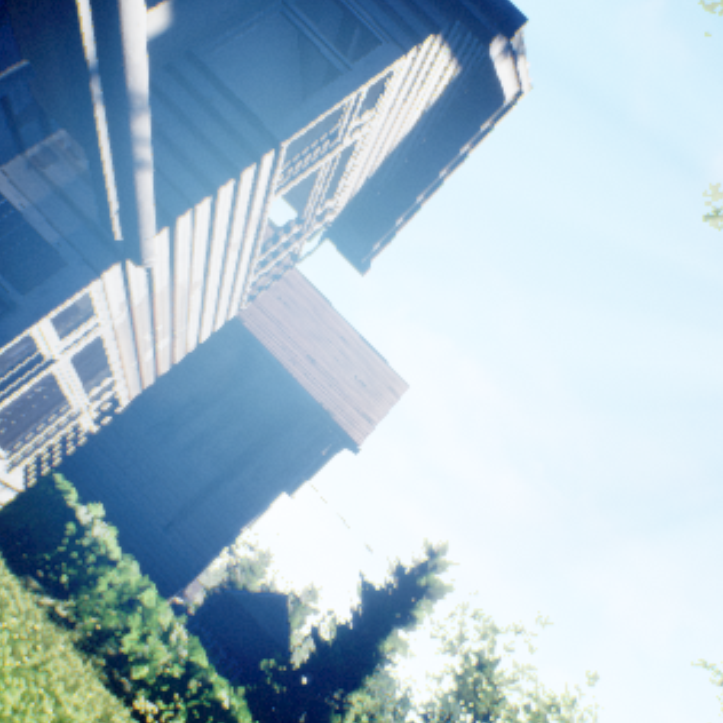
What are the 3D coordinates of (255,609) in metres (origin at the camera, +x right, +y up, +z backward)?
(-6.40, -14.72, -43.81)

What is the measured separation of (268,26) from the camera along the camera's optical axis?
11852mm

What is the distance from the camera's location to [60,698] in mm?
7920

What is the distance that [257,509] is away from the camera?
18012 mm

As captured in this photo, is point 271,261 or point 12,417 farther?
point 271,261

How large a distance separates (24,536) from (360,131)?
9771mm

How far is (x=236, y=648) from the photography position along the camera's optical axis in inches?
1691

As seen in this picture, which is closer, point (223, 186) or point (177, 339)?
point (223, 186)

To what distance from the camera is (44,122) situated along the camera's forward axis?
5.51 m

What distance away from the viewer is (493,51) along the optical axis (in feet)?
22.4

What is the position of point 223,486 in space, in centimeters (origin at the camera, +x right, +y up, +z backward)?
(-342, -303, -1797)

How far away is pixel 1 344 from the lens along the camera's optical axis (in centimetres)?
519

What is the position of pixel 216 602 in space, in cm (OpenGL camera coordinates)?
(-863, -1417, -4339)

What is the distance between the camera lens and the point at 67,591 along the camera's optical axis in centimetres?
1302

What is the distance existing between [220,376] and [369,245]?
8.88m

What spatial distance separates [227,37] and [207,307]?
10.3 ft

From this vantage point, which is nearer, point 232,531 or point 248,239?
point 248,239

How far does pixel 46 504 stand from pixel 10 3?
1065 cm

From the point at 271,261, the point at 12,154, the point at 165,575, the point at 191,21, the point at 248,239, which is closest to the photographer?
the point at 12,154

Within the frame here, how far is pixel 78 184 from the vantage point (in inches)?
223

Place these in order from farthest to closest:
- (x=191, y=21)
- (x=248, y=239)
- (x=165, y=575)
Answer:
(x=165, y=575)
(x=248, y=239)
(x=191, y=21)

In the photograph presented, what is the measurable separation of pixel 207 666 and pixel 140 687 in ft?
4.00

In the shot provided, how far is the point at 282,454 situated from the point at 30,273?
520 inches
